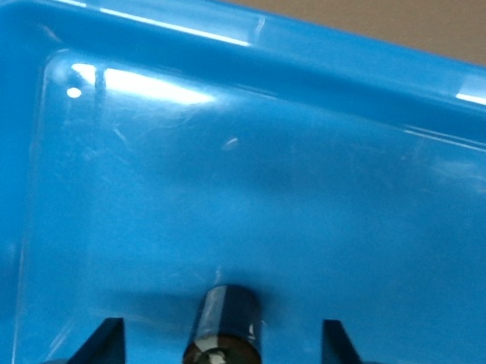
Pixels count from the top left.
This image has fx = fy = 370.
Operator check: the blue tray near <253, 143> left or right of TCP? Confirmed: right.
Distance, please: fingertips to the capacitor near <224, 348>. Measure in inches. The gap is 1.2 in.
